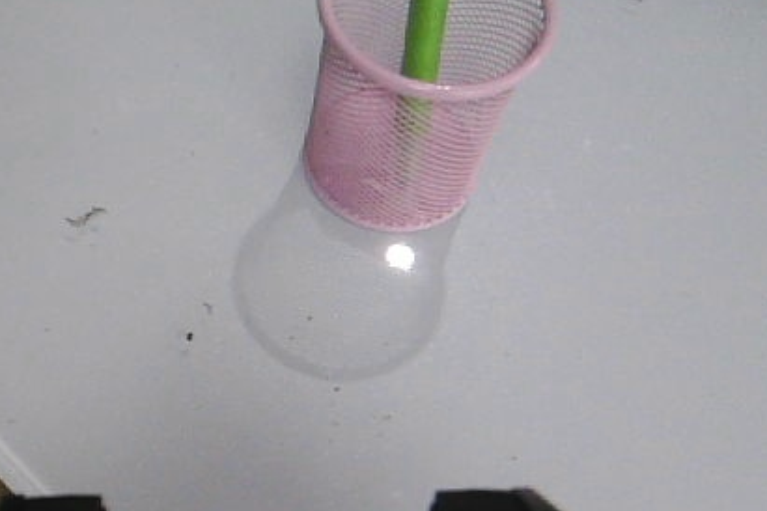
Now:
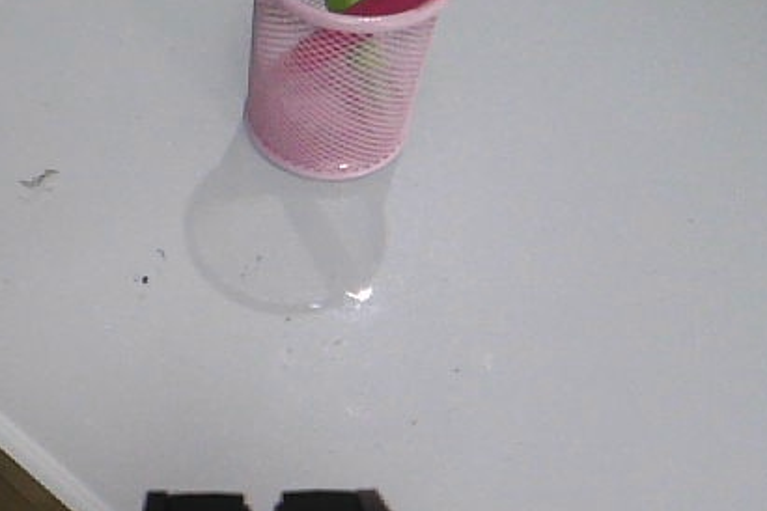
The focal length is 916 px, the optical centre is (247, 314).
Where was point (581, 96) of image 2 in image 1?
[665, 148]
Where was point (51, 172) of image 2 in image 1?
[98, 210]
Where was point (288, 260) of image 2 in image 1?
[340, 320]
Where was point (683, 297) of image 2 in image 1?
[762, 386]
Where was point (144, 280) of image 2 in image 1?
[188, 337]
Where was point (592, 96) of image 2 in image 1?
[678, 149]
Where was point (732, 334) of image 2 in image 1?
out of view
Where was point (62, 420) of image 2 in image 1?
[96, 487]
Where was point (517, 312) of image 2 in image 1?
[582, 393]
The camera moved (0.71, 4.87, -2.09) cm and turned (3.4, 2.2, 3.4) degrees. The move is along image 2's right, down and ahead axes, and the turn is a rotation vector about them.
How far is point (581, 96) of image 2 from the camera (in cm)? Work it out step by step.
In image 1: (665, 148)
Lens distortion: small
Corrected for the turn = (665, 148) rotated by (-3.4, -2.2, -3.4) degrees = (611, 183)
Shift in y = 183 − 96 = 87 px
Pixels from centre = 183 − 314 = -131 px
Depth = (focal length × move down − pixels from centre × move ahead) / shift = (916 × 4.87 − (-131) × (-2.09)) / 87 = (4460.92 − 273.79) / 87 = 4187.13 / 87 = 48.1 cm
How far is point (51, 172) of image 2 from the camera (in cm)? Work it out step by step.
In image 1: (98, 210)
Lens distortion: small
Corrected for the turn = (98, 210) rotated by (-3.4, -2.2, -3.4) degrees = (58, 274)
Shift in y = 274 − 172 = 102 px
Pixels from centre = 274 − 314 = -40 px
Depth = (focal length × move down − pixels from centre × move ahead) / shift = (916 × 4.87 − (-40) × (-2.09)) / 102 = (4460.92 − 83.6) / 102 = 4377.32 / 102 = 42.9 cm
